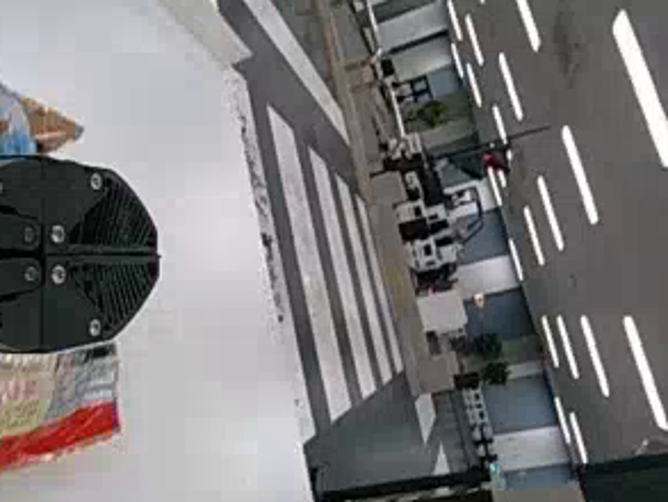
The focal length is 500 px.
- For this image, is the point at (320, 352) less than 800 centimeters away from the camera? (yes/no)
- yes
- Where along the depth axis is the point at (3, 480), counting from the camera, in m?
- Looks like 0.250 meters.
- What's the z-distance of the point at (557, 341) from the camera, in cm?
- Somewhere near 1126.0 centimeters.
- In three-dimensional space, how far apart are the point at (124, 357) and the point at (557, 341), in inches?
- 480.0 inches
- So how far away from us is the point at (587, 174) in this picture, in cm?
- Maybe 604.9 centimeters.
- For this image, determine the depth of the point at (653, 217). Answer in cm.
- Somewhere near 448.2 centimeters.
